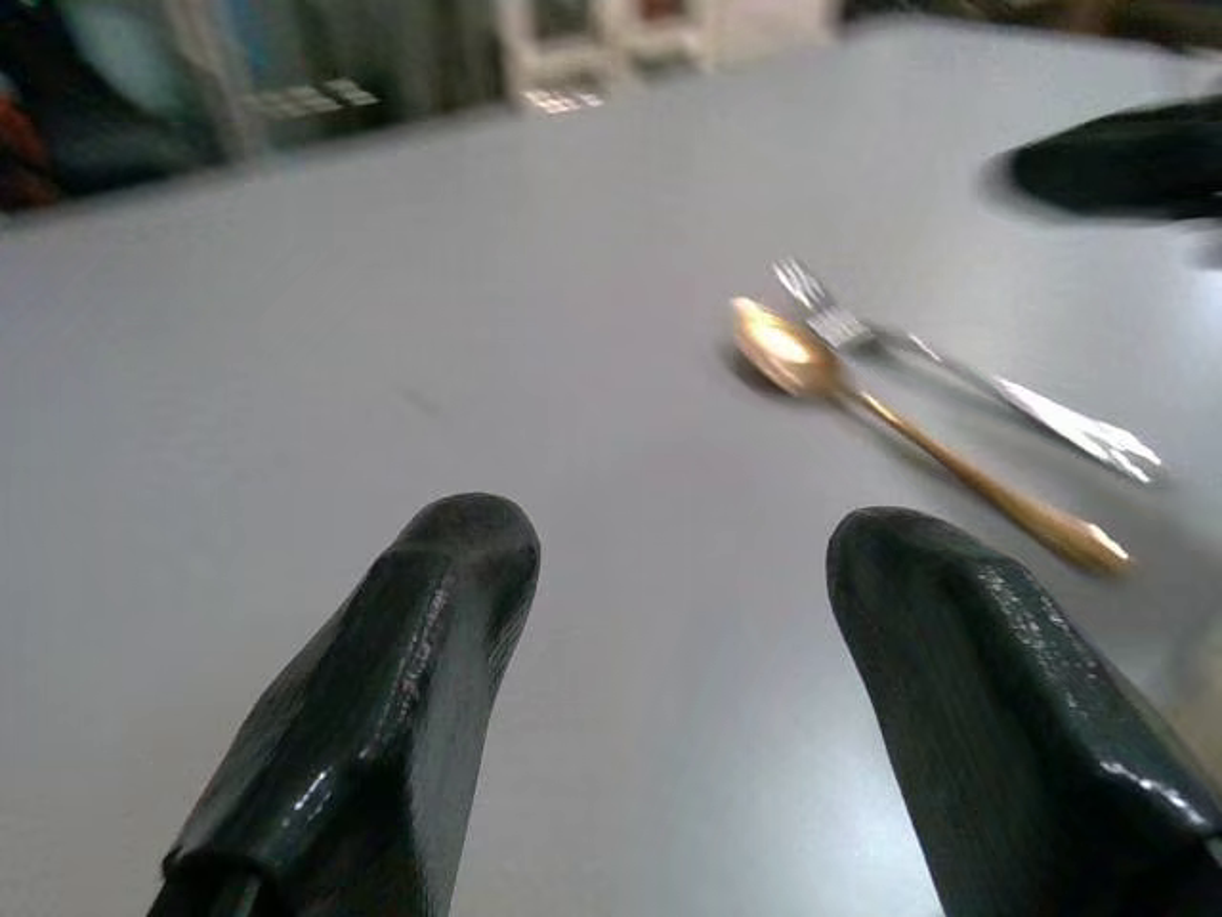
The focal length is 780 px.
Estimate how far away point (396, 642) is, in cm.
6.5
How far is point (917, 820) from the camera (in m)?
0.082
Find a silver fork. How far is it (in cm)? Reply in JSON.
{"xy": [1114, 447], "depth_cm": 29.5}
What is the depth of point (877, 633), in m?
0.093
